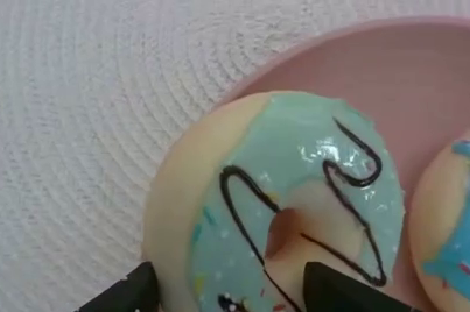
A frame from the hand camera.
The side offset from the fingertips to the donut at [279, 163] works out to 1.0cm right.
The distance between the lens and the donut at [279, 163] is 9.4cm.
In gripper coordinates, the vertical delta from the gripper's pointing axis to the donut at [279, 163] is 3.4cm up.
